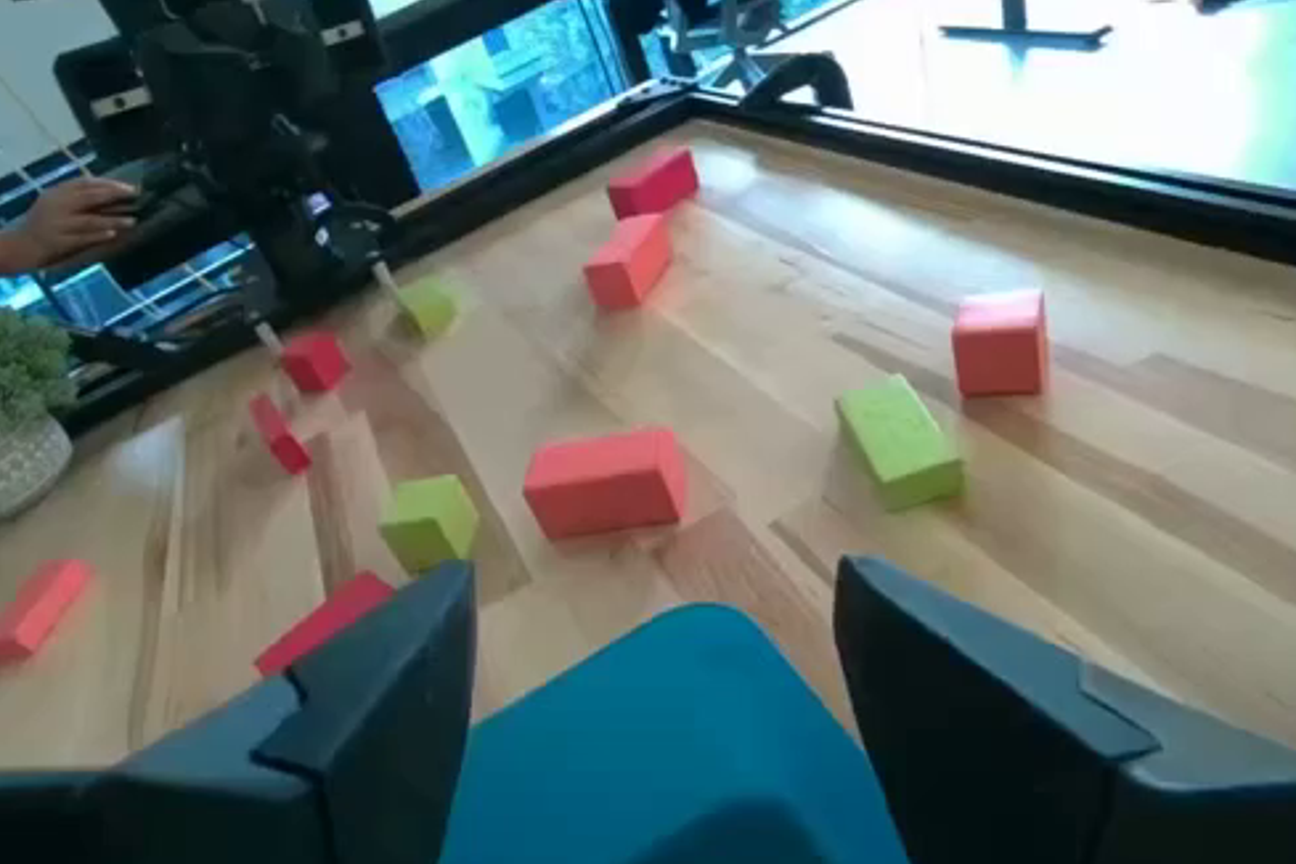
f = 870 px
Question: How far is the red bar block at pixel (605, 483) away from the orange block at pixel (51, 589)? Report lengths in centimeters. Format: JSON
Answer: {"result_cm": 33.4}

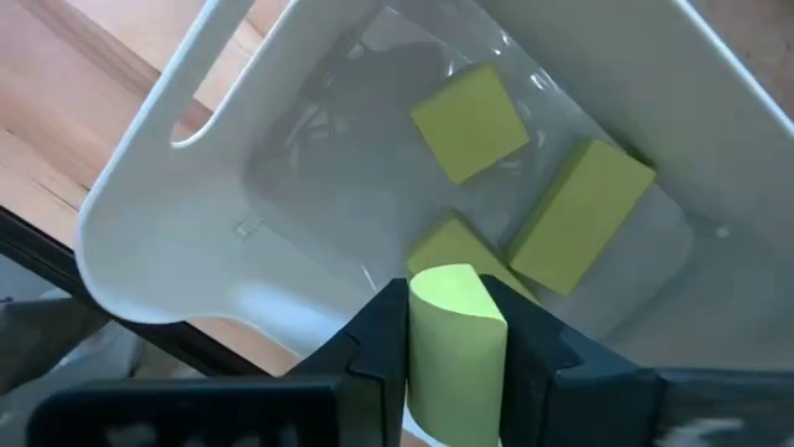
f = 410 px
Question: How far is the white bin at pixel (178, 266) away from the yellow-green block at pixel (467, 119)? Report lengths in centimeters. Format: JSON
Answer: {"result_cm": 10.8}

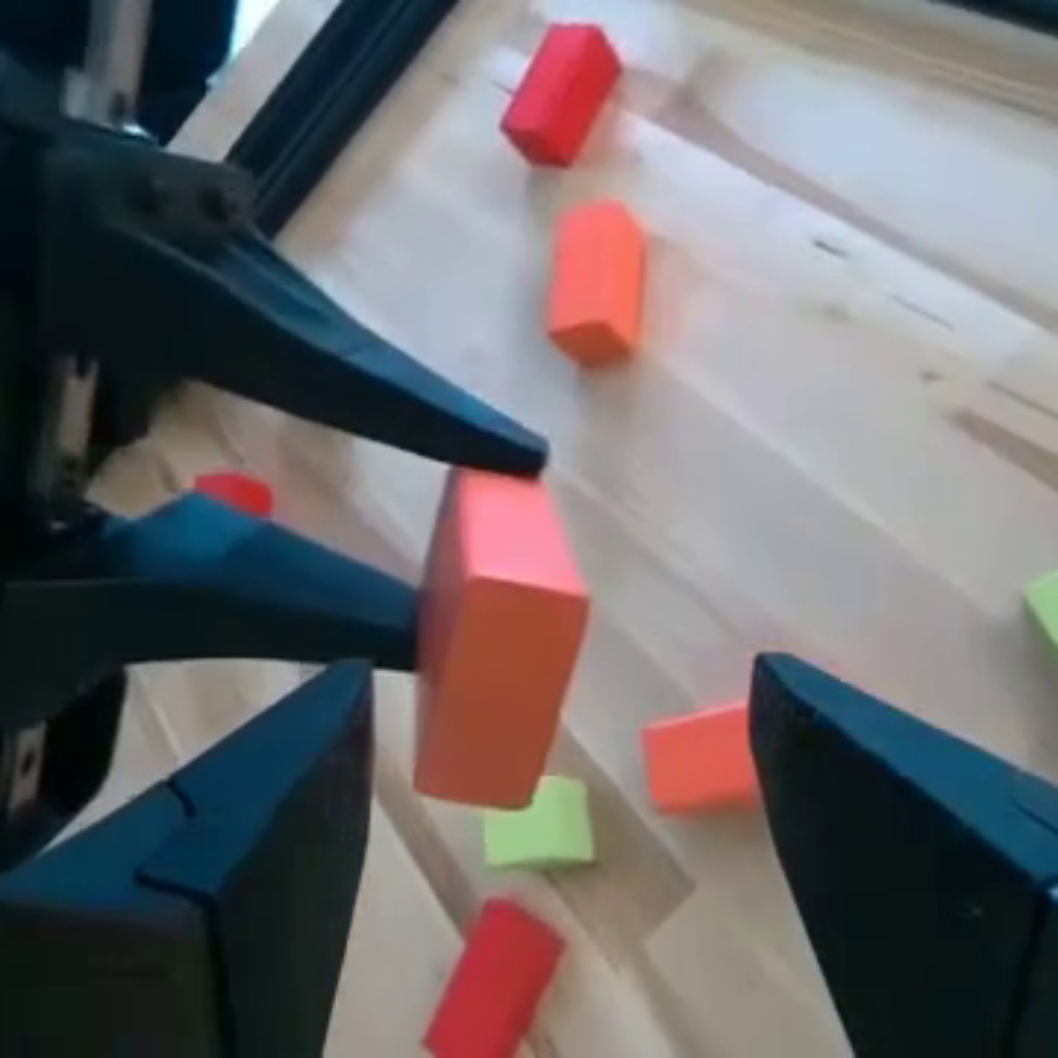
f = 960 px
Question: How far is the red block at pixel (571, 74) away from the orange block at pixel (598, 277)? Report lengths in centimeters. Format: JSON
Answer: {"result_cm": 12.5}

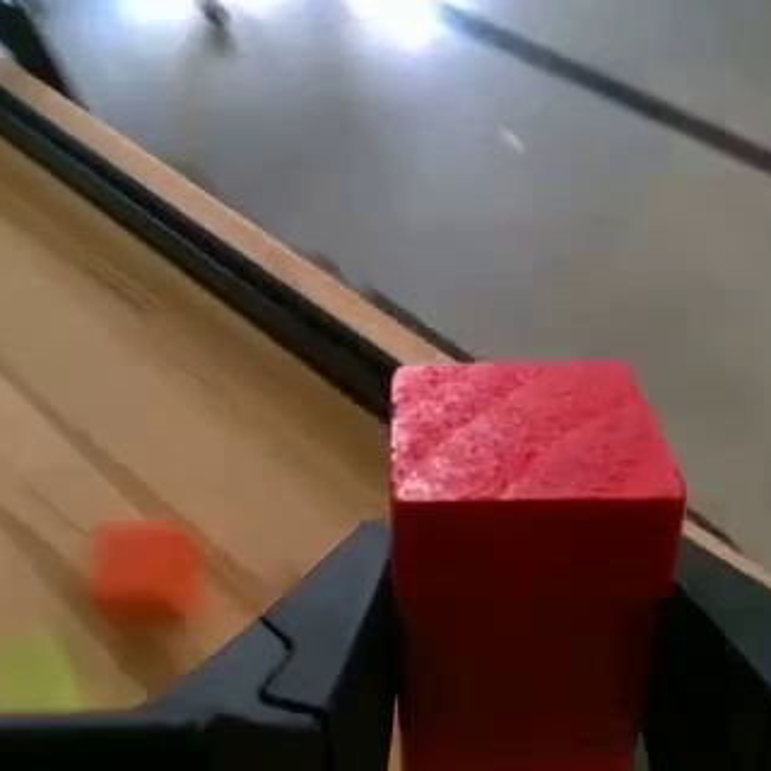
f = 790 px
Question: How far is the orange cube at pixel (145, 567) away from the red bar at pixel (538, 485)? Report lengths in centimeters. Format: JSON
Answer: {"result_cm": 23.8}

